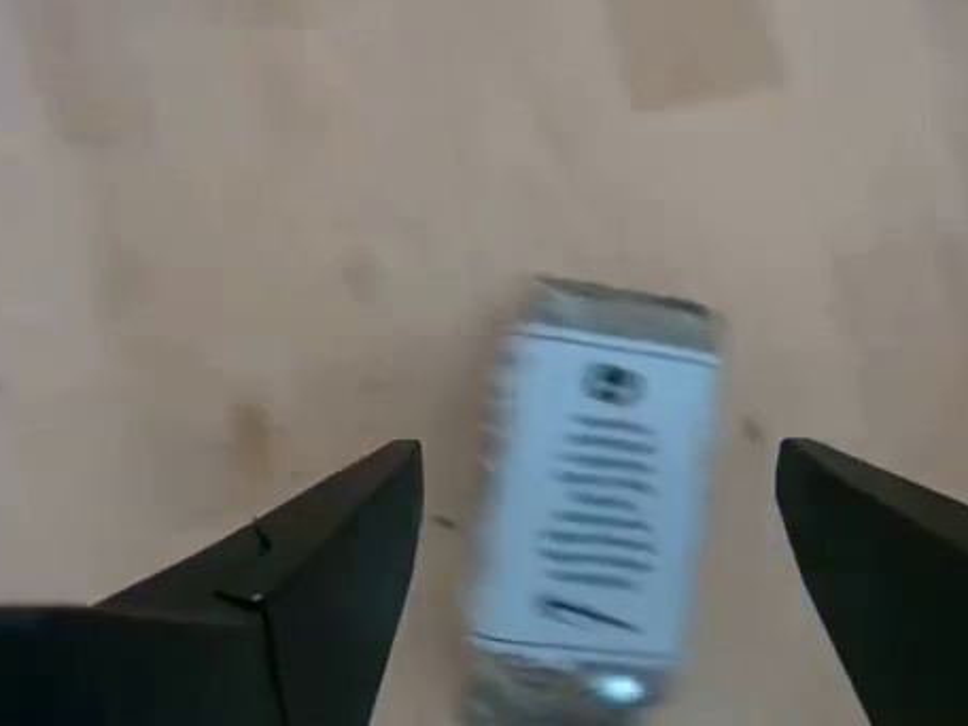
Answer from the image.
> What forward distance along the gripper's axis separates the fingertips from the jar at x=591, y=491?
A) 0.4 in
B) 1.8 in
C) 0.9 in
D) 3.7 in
C
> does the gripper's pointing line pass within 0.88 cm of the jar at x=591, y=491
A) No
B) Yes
A
